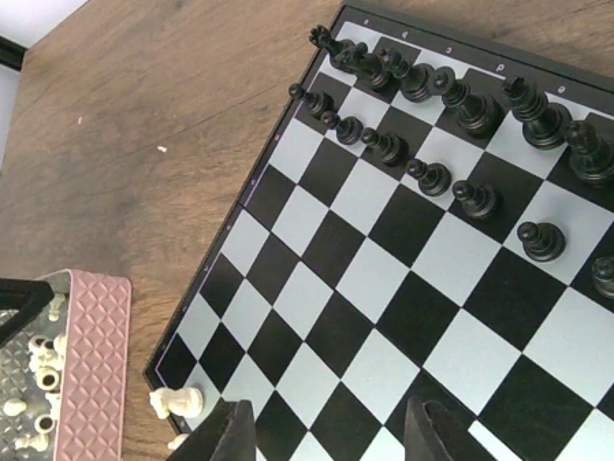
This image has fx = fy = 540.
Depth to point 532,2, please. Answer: The camera is 25.6 centimeters from point 532,2.
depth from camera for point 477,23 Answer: Approximately 27.4 centimeters.
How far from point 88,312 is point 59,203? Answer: My estimate is 21.1 centimeters.
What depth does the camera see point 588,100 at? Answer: I'd say 21.1 centimeters.
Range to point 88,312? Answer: Close to 40.2 centimeters.
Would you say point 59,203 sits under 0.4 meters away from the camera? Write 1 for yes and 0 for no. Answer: 0
